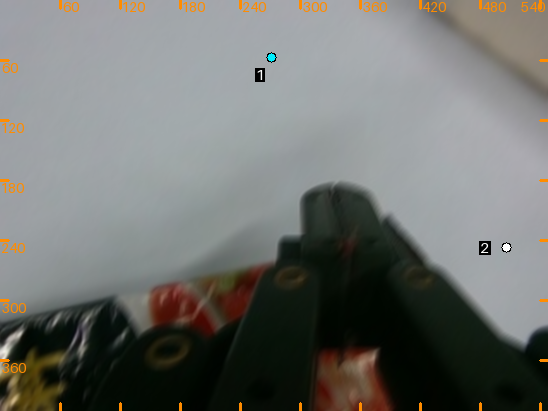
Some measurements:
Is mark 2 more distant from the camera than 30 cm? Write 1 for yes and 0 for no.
0
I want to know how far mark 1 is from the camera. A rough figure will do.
21 cm
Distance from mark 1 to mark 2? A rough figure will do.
15 cm
